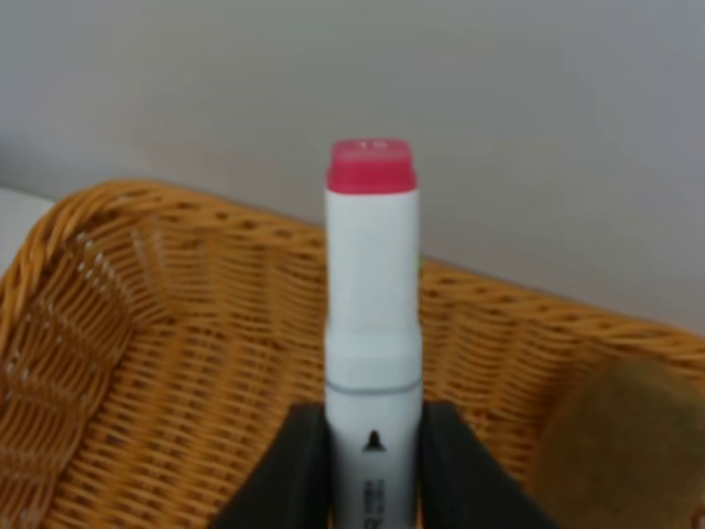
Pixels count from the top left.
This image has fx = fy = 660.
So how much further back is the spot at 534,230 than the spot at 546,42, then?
The gap is 0.061 metres.
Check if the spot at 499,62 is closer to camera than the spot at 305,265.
yes
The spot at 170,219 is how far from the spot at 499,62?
0.143 metres
